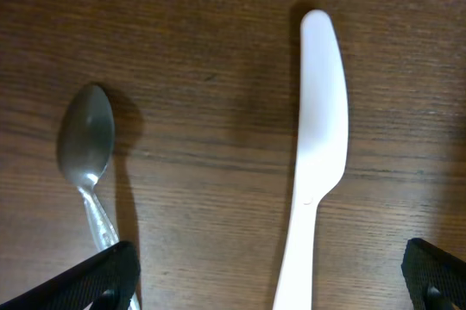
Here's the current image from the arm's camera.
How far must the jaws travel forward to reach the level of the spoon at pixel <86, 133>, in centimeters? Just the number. 3.9
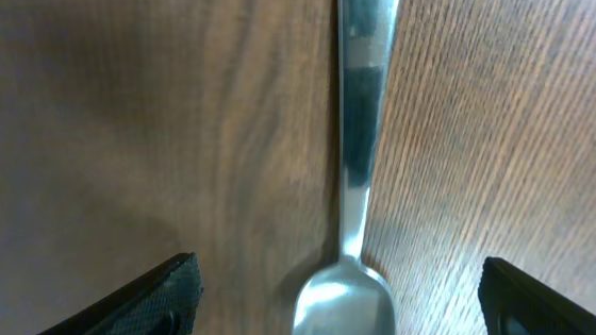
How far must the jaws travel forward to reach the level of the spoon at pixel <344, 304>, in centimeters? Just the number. 2.7
